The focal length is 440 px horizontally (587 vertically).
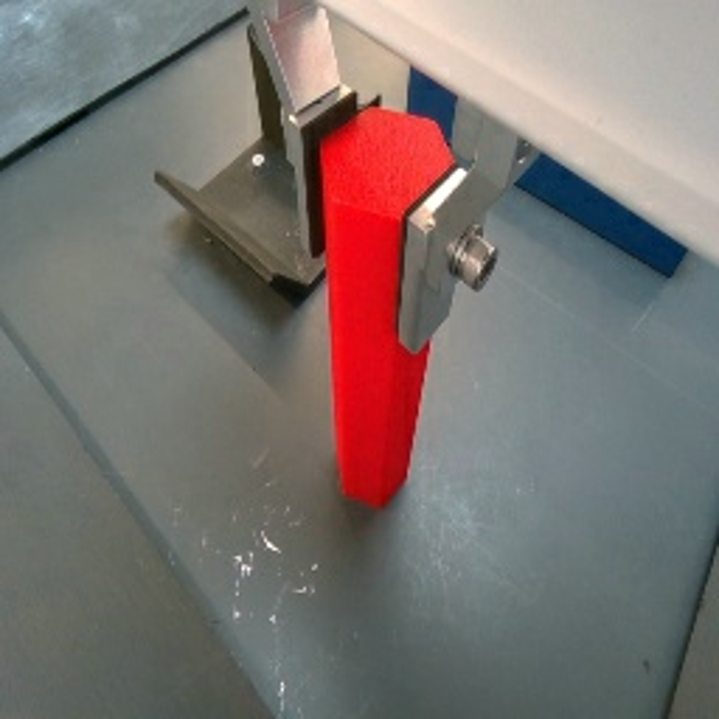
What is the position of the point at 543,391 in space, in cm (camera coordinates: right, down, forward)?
(11.7, 1.5, 26.5)

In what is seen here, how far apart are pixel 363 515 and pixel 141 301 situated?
190 mm

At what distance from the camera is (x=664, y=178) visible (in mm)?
65

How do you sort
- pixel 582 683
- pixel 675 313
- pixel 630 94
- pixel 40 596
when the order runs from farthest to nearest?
pixel 675 313 → pixel 582 683 → pixel 40 596 → pixel 630 94

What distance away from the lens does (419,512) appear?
23.4cm

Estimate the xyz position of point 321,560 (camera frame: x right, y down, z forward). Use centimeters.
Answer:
(-1.5, 7.7, 22.4)

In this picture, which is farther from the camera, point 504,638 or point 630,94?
point 504,638

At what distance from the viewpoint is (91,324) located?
0.295 metres

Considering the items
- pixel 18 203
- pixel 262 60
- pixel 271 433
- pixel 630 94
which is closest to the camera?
pixel 630 94

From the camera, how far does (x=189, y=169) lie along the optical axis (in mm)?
365

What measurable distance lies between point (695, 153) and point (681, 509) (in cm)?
22.8

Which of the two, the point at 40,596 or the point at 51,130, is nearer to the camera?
the point at 40,596

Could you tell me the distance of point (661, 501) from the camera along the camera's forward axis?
0.234 metres

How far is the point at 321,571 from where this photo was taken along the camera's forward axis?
8.73 inches

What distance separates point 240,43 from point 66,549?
0.406 meters

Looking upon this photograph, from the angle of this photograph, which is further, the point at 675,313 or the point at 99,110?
the point at 99,110

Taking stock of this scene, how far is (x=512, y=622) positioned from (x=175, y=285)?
0.860 feet

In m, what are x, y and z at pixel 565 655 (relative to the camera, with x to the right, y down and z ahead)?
(0.100, 0.104, 0.203)

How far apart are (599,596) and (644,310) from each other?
0.155 metres

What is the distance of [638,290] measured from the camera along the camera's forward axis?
29.9 cm

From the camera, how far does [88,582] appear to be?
0.187m

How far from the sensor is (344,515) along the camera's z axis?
0.769 ft

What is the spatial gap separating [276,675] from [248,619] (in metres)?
0.024
